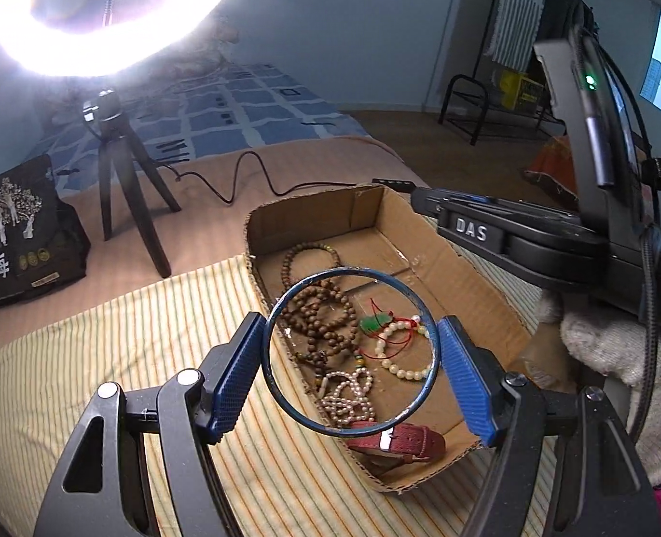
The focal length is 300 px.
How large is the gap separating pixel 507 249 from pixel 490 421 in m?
0.062

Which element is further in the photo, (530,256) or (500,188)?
(500,188)

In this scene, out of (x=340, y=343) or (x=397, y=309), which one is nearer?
(x=340, y=343)

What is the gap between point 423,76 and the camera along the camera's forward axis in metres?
1.629

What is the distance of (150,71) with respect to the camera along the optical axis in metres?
0.686

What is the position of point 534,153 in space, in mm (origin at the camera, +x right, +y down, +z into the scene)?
(1473, -807, 1658)

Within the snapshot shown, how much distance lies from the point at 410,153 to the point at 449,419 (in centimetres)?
131.2

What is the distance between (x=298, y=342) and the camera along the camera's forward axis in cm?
25.2

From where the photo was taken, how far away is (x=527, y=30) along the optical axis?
3.626 feet

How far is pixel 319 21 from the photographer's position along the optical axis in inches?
45.59

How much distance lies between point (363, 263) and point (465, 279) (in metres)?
0.110

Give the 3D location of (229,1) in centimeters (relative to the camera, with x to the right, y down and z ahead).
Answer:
(-50.4, -121.7, 90.4)

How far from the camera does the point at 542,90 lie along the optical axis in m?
1.474

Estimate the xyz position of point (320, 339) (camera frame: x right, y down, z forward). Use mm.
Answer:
(-9, 62, 254)

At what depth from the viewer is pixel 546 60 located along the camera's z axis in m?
0.071

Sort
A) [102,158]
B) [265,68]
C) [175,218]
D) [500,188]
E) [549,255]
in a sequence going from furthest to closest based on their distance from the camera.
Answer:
[500,188]
[265,68]
[175,218]
[102,158]
[549,255]

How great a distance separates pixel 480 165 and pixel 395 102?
785mm

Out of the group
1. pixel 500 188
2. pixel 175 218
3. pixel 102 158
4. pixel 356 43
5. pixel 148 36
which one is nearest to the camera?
pixel 148 36

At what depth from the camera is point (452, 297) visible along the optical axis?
0.279 meters

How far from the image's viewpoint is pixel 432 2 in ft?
3.935

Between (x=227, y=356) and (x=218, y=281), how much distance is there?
0.709 feet

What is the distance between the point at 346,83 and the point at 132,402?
1.832 meters
